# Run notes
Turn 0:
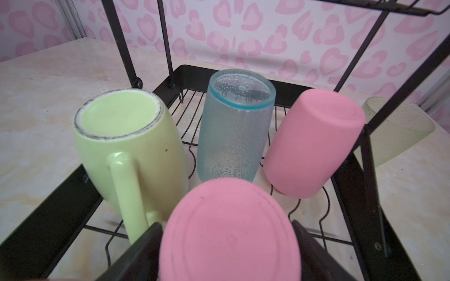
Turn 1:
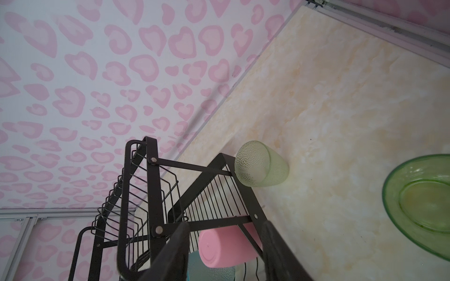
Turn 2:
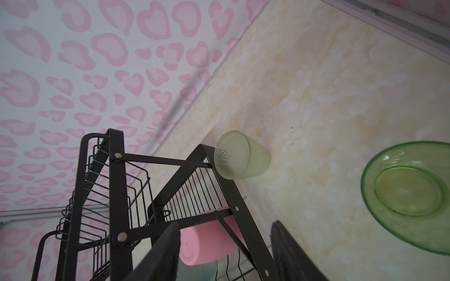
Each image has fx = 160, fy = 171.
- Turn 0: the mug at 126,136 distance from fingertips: 80mm
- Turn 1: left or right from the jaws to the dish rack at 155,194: Left
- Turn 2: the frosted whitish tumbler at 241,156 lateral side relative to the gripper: Right
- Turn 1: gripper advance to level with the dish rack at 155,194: 91mm
